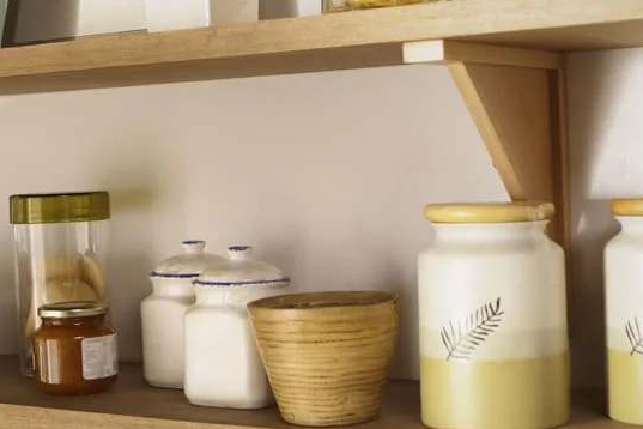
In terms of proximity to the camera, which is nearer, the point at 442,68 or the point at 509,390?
the point at 509,390

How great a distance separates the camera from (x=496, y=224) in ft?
3.72

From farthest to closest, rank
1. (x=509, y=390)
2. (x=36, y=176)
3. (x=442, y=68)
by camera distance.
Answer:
(x=36, y=176), (x=442, y=68), (x=509, y=390)

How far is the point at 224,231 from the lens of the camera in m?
1.54

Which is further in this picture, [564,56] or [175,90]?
[175,90]

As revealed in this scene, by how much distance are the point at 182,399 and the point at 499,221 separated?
0.43 meters

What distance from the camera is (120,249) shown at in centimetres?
163

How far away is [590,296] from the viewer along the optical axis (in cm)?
130

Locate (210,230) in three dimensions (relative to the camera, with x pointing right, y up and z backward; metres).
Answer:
(-0.13, -0.02, -1.55)

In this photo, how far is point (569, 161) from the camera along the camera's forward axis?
4.28ft

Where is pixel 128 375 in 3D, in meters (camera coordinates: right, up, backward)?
(-0.22, -0.18, -1.54)

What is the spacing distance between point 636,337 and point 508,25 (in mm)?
282

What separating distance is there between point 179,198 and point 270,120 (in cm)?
16

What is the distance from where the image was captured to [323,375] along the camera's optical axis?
3.94ft

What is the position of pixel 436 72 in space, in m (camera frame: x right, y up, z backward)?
(0.12, 0.15, -1.38)

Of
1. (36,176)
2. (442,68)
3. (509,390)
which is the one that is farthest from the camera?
(36,176)

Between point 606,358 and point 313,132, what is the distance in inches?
16.3

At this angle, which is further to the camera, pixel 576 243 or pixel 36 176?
pixel 36 176

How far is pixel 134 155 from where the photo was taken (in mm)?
1606

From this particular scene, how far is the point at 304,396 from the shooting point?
1209mm

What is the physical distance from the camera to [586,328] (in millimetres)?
1310

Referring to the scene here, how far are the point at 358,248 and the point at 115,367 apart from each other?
289 mm
